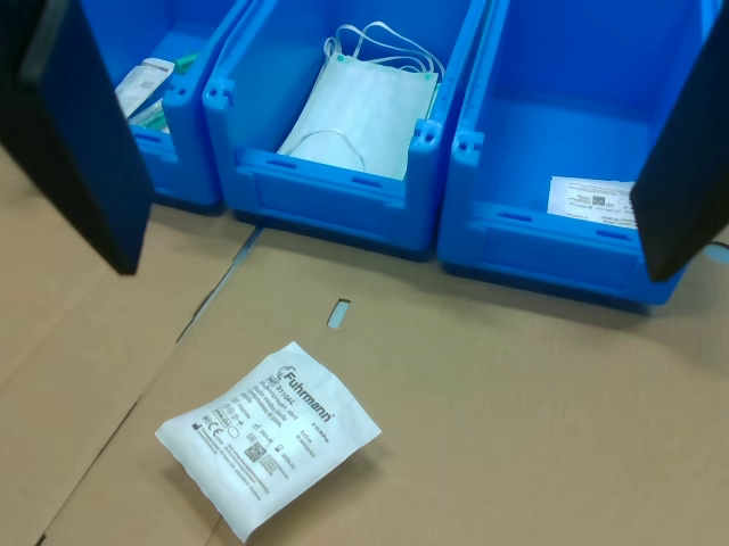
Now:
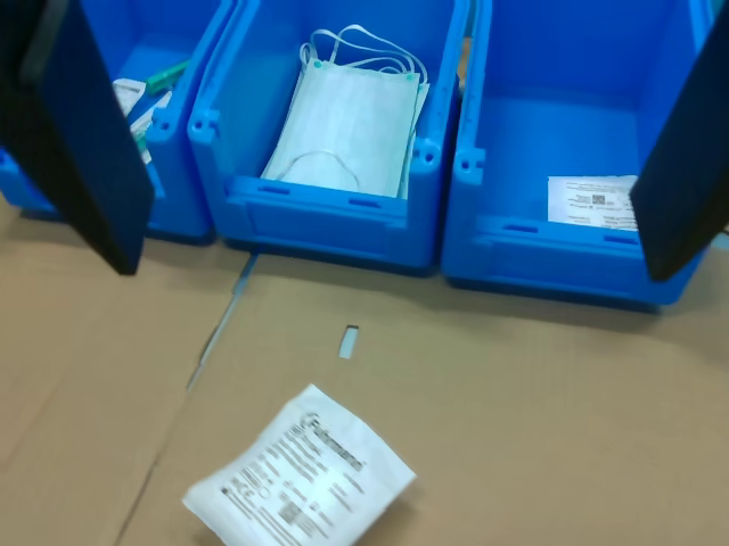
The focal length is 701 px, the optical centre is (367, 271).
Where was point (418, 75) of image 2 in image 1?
[436, 75]
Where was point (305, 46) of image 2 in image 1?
[330, 40]
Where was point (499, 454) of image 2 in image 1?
[472, 428]
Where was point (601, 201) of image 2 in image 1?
[601, 203]
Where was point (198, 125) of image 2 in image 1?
[213, 93]
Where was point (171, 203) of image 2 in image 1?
[183, 169]
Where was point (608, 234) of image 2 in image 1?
[601, 229]
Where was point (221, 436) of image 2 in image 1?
[204, 386]
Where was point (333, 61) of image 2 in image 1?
[355, 57]
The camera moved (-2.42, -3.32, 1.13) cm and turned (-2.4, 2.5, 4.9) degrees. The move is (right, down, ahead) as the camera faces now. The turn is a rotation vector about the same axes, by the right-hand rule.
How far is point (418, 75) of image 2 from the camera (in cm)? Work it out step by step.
Same point in image 1: (436, 75)
Lens distortion: small
Without the rotation = (436, 75) rotated by (2.4, -2.5, -4.9) degrees = (388, 40)
Shift in y = 40 - 75 = -35 px
Pixels from centre = 40 - 271 = -231 px
Depth = (focal length × move down - pixels from centre × move ahead) / shift = (701 × (-3.32) - (-231) × 1.13) / (-35) = (-2327.32 - (-261.03)) / (-35) = -2066.29 / (-35) = 59.0 cm
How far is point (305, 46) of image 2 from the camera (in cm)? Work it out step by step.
Same point in image 1: (330, 40)
Lens distortion: small
Without the rotation = (330, 40) rotated by (2.4, -2.5, -4.9) degrees = (277, 11)
Shift in y = 11 - 46 = -35 px
Pixels from centre = 11 - 271 = -260 px
Depth = (focal length × move down - pixels from centre × move ahead) / shift = (701 × (-3.32) - (-260) × 1.13) / (-35) = (-2327.32 - (-293.8)) / (-35) = -2033.52 / (-35) = 58.1 cm
